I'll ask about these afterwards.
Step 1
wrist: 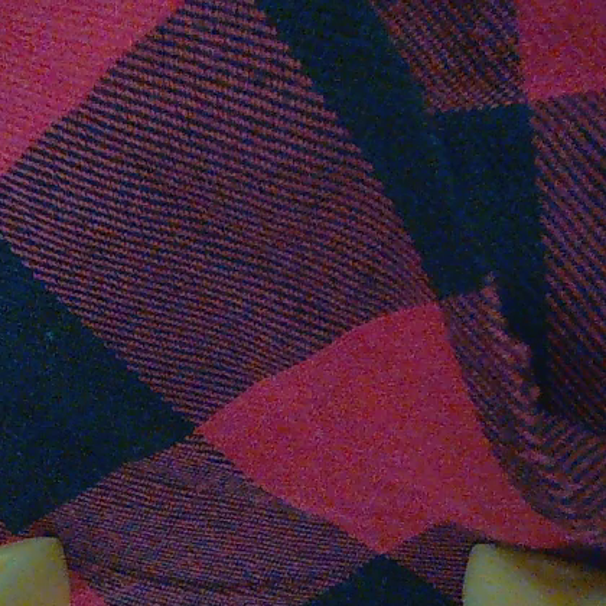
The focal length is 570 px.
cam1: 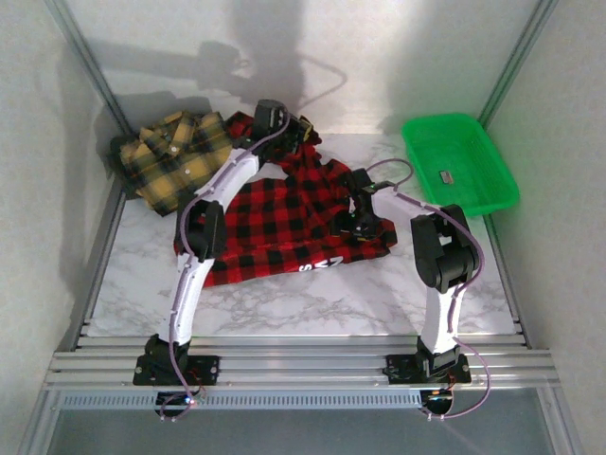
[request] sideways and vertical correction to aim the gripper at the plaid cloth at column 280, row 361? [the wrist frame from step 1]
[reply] 0.1 inches to the right, then 1.4 inches up
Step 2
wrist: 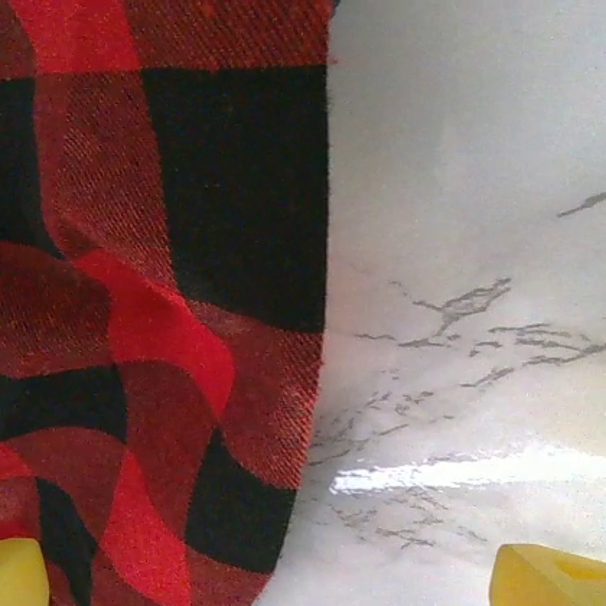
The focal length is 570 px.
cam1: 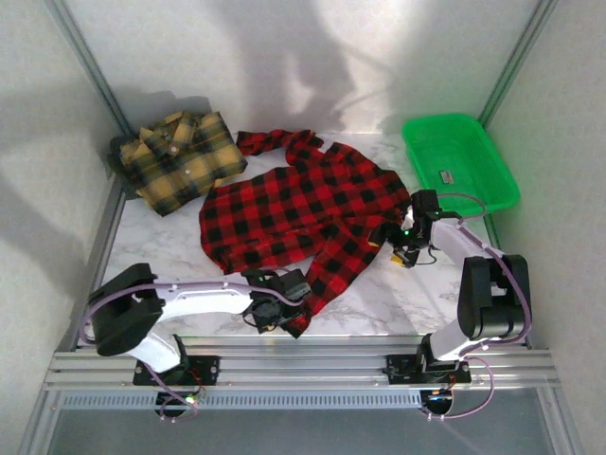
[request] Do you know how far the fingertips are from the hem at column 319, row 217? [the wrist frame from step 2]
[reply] ~2.3 inches
